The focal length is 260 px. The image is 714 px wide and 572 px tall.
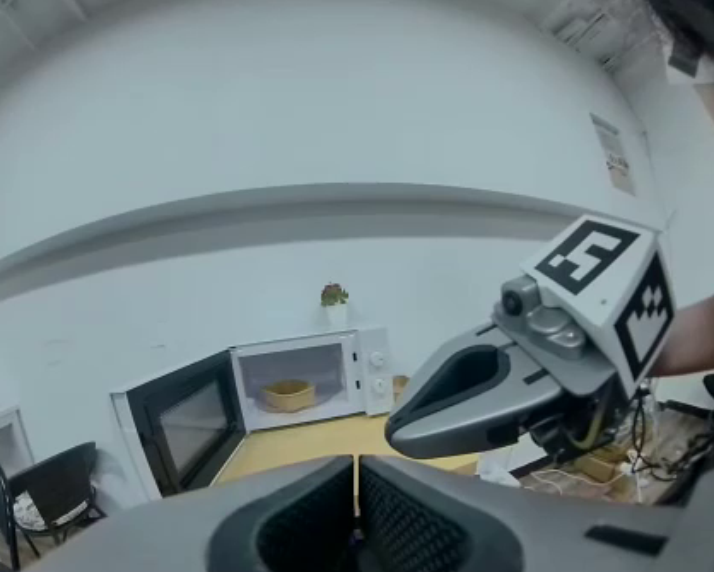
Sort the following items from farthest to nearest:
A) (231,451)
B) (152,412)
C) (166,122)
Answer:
(166,122) → (231,451) → (152,412)

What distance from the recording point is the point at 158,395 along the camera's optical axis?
1.021 ft

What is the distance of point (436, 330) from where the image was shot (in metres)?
1.07

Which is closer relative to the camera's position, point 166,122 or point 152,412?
point 152,412

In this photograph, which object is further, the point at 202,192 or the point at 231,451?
the point at 202,192

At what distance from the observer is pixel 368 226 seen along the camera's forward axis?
1.07 metres

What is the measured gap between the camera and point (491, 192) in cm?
103.6

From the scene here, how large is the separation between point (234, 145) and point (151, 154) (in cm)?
32.9

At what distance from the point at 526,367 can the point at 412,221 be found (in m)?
1.05

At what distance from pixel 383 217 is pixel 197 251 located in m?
0.78

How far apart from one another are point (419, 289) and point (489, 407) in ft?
3.22

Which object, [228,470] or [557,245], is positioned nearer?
[557,245]

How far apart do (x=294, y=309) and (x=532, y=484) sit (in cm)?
151.6

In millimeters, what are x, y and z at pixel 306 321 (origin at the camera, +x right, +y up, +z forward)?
(-196, -138, 979)

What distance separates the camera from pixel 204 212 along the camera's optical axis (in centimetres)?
93.2

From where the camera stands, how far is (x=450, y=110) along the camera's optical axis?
1.04 meters

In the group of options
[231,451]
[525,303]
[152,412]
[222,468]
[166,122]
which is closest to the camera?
[525,303]

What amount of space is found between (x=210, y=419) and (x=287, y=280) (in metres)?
0.61

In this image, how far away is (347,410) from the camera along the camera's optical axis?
26.32 inches

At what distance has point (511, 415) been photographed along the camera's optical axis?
11.3 centimetres

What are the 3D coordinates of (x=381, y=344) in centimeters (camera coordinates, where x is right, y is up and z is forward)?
(6.6, -15.3, 66.6)

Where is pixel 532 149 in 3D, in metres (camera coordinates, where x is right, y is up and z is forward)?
(0.866, 0.708, 1.103)

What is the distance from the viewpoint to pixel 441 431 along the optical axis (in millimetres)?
122
